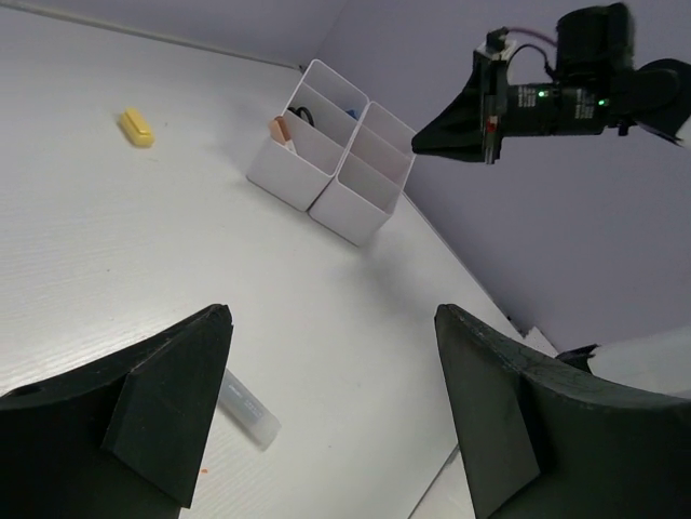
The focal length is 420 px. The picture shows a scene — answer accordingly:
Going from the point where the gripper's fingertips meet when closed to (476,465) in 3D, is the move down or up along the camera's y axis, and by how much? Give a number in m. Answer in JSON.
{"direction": "down", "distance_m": 0.033}

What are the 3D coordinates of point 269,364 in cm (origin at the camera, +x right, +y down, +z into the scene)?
(-7.3, 9.2, 39.2)

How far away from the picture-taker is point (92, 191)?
0.39 meters

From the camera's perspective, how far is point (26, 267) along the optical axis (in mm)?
315

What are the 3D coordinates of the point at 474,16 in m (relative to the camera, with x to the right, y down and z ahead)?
(0.220, -0.434, 0.730)

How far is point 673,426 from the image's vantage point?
0.04m

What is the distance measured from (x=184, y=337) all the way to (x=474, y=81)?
0.46 metres

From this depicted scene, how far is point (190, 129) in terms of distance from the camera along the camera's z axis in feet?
1.75

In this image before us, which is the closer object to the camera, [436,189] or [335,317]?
[335,317]

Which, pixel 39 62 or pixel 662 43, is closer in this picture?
pixel 39 62

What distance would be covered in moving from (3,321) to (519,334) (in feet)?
2.33

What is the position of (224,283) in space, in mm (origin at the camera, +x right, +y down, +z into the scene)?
(-123, 18, 417)

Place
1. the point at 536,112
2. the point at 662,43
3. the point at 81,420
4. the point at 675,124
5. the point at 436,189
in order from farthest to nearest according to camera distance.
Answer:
1. the point at 436,189
2. the point at 662,43
3. the point at 536,112
4. the point at 675,124
5. the point at 81,420

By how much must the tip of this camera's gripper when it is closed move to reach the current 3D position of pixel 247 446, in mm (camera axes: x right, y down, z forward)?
(-74, 127, 184)

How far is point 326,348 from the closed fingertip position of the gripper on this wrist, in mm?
306

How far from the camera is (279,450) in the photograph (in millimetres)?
346

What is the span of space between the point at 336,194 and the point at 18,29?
15.47 inches

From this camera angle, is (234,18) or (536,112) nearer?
(536,112)

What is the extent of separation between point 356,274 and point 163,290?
0.26 m

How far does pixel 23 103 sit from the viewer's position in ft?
1.33

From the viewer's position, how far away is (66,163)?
15.44 inches

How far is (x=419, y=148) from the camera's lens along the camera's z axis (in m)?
0.48

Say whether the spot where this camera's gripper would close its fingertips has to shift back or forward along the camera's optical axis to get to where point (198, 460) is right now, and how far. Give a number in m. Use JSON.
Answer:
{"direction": "back", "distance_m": 0.032}

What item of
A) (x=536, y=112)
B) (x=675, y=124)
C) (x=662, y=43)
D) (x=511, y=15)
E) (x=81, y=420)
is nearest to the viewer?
(x=81, y=420)

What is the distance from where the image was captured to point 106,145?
435mm

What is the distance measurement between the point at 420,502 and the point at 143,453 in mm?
378

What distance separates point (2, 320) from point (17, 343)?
2.0cm
